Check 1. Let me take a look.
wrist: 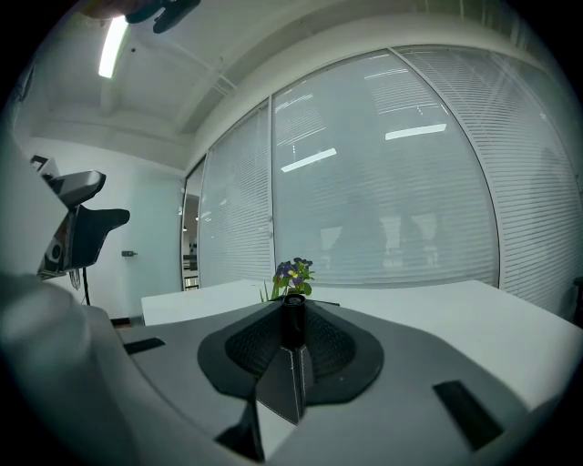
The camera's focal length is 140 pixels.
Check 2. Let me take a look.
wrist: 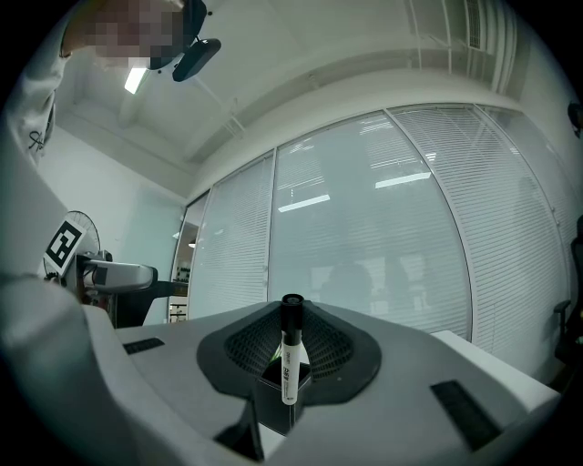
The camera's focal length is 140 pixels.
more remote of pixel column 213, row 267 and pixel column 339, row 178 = pixel column 213, row 267
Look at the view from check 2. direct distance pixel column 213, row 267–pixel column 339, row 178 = 125.8 centimetres
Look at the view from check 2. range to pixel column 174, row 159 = 201.7 centimetres
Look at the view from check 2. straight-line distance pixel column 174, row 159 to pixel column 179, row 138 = 46.8 centimetres
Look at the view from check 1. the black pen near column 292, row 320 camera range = 9.7 centimetres
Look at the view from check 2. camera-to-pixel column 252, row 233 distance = 102.3 centimetres
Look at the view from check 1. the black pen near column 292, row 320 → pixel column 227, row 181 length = 129.3 centimetres
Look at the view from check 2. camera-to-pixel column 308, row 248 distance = 77.0 centimetres
